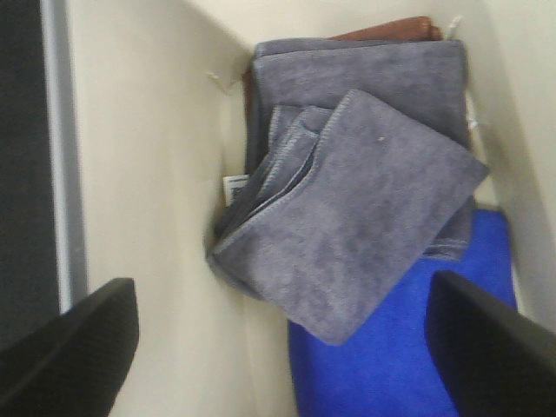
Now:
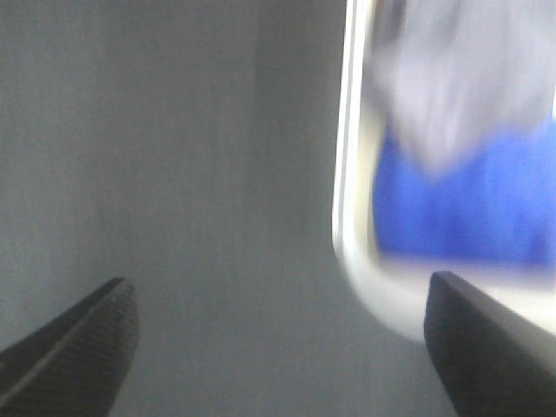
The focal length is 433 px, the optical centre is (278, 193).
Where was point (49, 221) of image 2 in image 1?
out of view
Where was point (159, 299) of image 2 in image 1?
out of view
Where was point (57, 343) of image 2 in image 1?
on the gripper
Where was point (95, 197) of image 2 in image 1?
out of view
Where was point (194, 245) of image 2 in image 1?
out of view
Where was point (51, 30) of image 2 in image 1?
out of view
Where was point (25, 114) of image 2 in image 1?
out of view
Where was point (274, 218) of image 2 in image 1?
out of view
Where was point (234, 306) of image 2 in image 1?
out of view
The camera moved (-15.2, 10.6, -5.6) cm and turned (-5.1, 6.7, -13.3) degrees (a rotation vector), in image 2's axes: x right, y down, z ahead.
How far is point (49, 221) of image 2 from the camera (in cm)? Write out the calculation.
In image 1: out of view, so can't triangulate
Depth by eye ~ 41.9 cm
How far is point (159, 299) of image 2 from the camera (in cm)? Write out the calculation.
In image 1: out of view, so can't triangulate
Depth by eye ~ 41.1 cm
